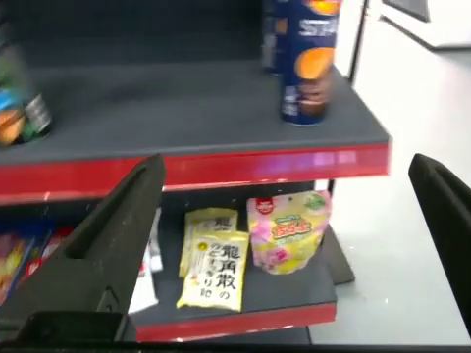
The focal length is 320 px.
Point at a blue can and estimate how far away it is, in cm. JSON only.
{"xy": [313, 14], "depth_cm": 33.9}
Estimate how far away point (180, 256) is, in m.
0.795
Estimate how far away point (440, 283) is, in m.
1.358
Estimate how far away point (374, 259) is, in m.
1.447
